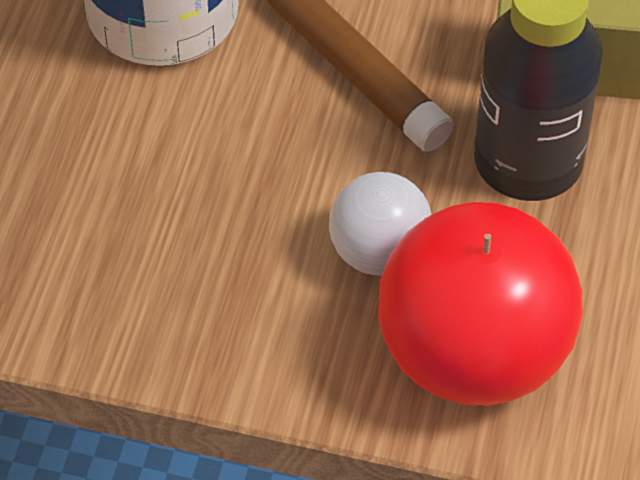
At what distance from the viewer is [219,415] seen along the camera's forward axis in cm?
87.9

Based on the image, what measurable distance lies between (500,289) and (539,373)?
1.57 inches

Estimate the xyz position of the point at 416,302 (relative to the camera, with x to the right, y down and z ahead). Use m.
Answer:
(0.037, 0.024, 0.835)

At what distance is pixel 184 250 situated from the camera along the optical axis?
36.37 inches

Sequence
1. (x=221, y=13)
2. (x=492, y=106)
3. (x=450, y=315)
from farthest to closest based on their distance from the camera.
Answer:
(x=221, y=13) → (x=492, y=106) → (x=450, y=315)

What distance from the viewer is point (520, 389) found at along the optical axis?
84.6cm

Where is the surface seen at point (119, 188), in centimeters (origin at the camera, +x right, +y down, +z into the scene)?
(-8.6, -2.2, 94.2)

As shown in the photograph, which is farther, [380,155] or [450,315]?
[380,155]

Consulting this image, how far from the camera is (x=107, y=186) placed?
37.10 inches

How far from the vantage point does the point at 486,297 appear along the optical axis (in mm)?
826

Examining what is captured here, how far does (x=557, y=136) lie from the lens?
2.957ft

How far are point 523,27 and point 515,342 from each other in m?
0.128

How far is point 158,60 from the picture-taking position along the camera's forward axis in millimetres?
969

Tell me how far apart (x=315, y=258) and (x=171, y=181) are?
74 mm

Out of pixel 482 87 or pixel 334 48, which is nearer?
pixel 482 87

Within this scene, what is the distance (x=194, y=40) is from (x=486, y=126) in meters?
0.140

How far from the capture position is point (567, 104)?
0.885 metres
